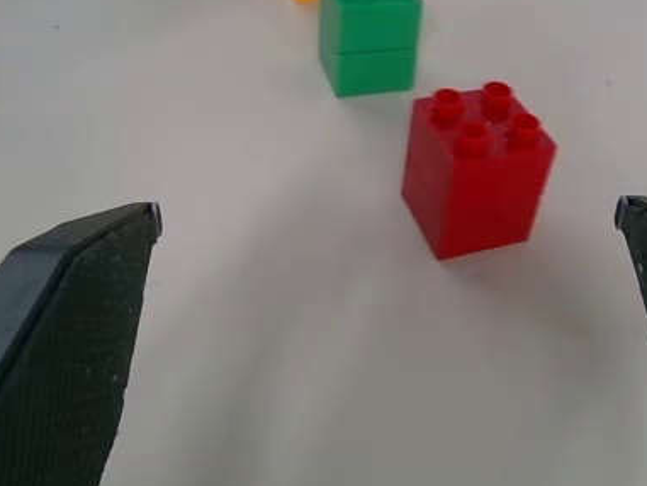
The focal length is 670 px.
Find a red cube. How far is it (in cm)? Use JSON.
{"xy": [479, 158], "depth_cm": 17.6}
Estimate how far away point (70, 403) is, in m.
0.069
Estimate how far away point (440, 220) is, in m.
0.189
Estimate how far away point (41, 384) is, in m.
0.063
